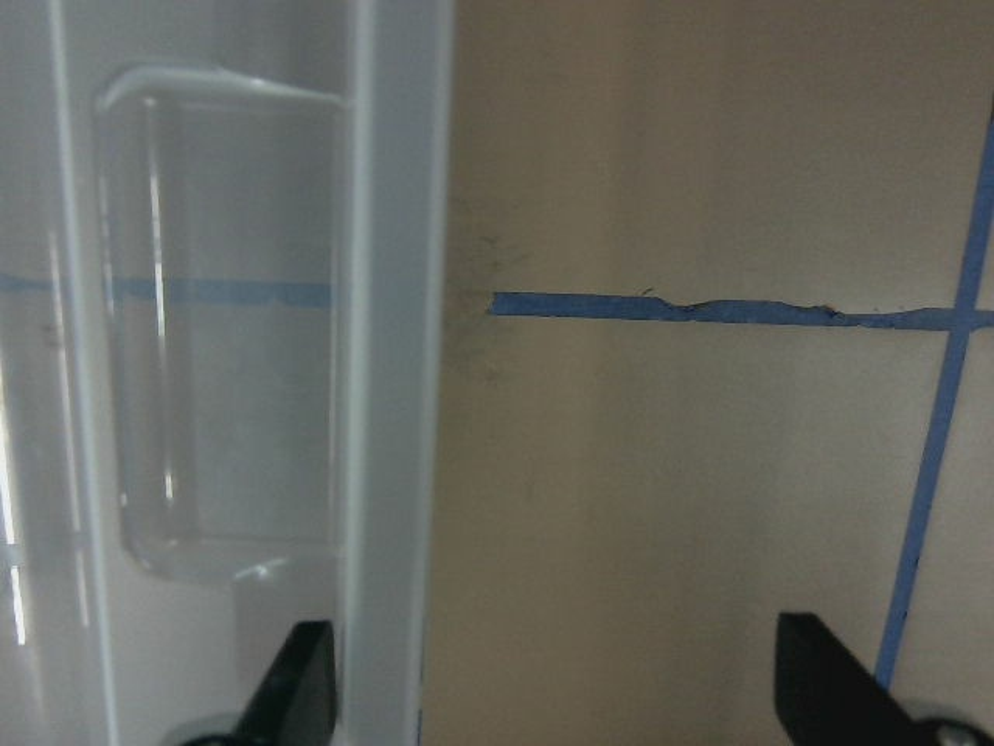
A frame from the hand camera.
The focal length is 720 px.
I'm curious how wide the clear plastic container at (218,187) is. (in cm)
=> Looks like 9.0 centimeters.
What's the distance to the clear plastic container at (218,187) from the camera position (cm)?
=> The camera is 28.3 centimeters from the clear plastic container at (218,187).
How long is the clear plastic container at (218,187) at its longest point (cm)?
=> I'd say 21.7 centimeters.
